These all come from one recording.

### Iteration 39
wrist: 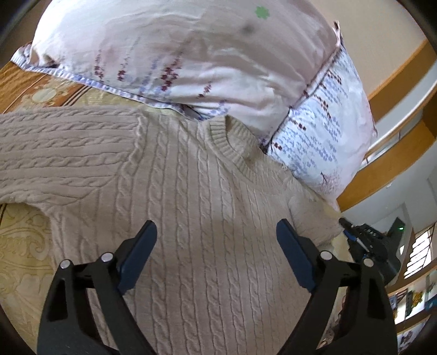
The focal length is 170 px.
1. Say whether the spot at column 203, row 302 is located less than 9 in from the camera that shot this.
yep

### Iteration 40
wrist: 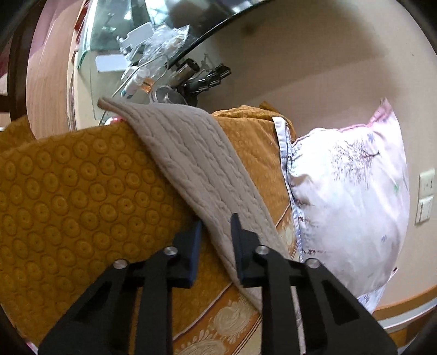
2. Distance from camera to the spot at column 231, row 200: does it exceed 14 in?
nope
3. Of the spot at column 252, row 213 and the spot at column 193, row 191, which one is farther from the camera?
the spot at column 252, row 213

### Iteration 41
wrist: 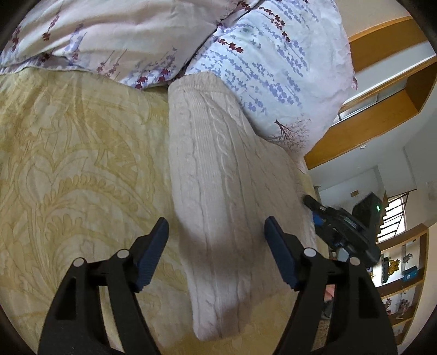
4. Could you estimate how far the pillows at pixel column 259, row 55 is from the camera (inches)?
roughly 6.7 in
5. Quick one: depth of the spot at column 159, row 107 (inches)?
roughly 6.8 in

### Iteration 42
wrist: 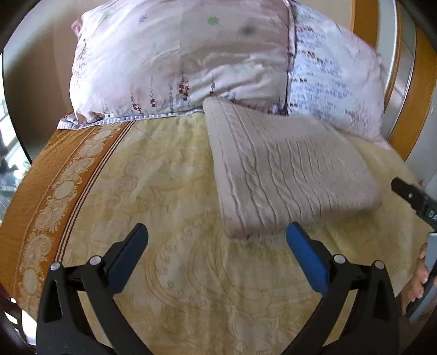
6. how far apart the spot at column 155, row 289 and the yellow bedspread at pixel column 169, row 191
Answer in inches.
roughly 4.4 in
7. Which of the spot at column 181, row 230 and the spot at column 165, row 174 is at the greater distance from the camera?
the spot at column 165, row 174
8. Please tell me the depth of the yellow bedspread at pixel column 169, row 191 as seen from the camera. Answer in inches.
roughly 7.6 in
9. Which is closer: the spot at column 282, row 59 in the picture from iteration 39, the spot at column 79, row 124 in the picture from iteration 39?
the spot at column 79, row 124 in the picture from iteration 39
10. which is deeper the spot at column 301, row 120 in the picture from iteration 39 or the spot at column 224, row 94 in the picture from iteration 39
the spot at column 301, row 120 in the picture from iteration 39
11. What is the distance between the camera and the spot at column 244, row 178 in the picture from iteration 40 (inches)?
roughly 7.2 in
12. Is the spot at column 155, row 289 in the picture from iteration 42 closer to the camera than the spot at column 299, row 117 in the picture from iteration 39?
yep
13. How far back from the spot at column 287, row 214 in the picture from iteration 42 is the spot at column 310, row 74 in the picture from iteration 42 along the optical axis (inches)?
roughly 6.3 in
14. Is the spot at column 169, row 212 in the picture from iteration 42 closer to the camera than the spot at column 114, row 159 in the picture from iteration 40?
nope
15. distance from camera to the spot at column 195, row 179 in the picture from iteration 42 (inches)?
roughly 8.1 in
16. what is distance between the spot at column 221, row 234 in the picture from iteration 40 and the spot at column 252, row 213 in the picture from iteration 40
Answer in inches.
roughly 2.1 in
